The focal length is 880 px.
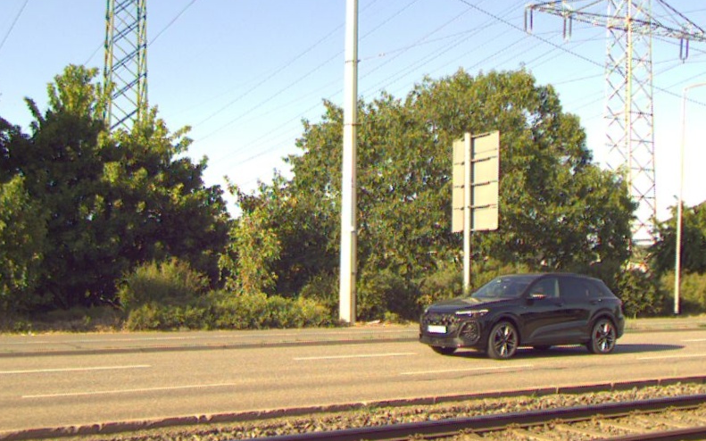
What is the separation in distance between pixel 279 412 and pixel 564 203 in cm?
3113

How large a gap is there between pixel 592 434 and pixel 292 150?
30.2 m

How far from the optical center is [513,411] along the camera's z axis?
9.59m

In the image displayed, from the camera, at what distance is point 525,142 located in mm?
38278

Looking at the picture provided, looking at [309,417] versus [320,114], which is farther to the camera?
[320,114]

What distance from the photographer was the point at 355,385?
37.7ft

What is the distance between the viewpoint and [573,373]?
43.0 ft

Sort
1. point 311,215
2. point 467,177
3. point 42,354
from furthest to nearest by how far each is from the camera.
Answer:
point 311,215
point 467,177
point 42,354

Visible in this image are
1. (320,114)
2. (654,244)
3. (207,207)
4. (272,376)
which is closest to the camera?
(272,376)

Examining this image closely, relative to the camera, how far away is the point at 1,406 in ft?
29.8

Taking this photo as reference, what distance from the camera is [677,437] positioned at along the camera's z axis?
8486mm

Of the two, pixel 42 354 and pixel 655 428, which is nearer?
pixel 655 428

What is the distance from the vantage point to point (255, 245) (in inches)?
1002

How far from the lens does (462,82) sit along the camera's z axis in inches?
1687

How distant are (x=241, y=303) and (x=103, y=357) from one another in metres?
8.25

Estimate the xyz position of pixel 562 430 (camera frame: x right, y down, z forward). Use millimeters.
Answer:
(2105, 2049, 9090)

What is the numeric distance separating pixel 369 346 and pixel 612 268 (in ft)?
57.6

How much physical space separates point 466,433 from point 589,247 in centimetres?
3317

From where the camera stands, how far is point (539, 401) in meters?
9.87

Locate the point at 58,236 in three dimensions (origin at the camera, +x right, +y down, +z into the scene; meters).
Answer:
(-8.68, 0.44, 25.16)

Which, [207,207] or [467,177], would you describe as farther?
[467,177]

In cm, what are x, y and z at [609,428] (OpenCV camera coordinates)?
(256, 203, 913)

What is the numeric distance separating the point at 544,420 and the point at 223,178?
26.2m
